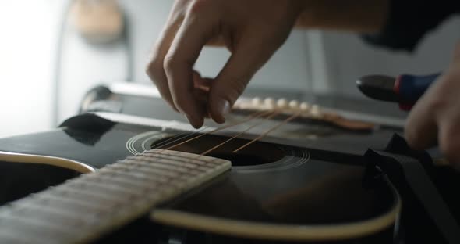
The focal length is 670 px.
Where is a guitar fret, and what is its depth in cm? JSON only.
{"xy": [184, 157], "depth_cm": 44.7}
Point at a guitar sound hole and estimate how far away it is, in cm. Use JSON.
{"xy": [228, 148], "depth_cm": 51.0}
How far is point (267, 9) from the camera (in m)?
0.554
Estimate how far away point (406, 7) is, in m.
0.748
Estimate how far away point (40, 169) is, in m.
0.457
